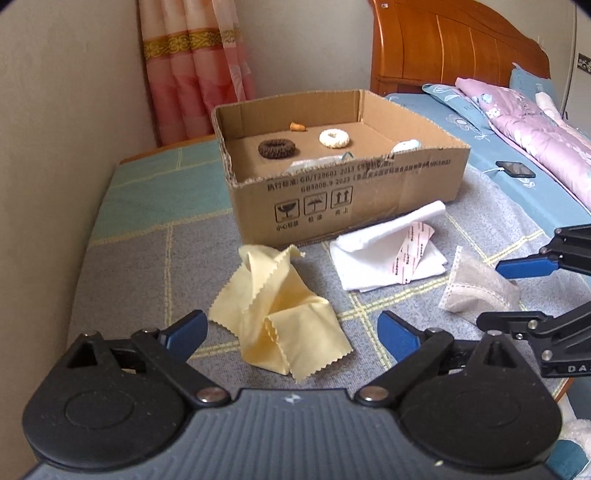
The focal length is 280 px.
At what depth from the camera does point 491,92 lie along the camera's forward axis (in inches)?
31.51

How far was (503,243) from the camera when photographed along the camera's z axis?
0.25m

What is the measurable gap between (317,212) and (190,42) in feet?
2.35

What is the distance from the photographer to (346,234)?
10.24 inches

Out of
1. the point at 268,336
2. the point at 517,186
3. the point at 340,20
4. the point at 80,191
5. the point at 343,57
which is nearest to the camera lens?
the point at 268,336

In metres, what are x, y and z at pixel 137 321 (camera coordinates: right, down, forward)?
(-0.130, 0.067, 0.194)

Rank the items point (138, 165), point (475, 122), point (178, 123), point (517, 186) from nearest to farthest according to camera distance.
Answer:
1. point (138, 165)
2. point (517, 186)
3. point (178, 123)
4. point (475, 122)

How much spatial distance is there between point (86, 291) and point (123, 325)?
0.234 ft

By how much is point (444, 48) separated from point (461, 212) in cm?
125.7

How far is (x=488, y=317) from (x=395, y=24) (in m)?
1.27

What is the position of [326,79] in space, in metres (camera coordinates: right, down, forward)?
(0.149, -0.766, 1.149)

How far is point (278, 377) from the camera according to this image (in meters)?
0.17

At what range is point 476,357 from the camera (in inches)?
2.57

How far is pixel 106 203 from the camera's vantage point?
0.32 m

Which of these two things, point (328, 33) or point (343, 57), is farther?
point (343, 57)

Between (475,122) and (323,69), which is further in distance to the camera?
(323,69)

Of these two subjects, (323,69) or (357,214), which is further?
(323,69)

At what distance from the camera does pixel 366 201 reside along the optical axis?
9.52 inches

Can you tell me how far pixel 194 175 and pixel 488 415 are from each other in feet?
1.24

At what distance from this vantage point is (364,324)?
193 millimetres

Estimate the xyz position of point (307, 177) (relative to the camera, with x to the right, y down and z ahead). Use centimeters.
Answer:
(0.9, -4.6, 20.3)

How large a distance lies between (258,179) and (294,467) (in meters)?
0.18

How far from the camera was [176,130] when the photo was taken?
0.73 metres
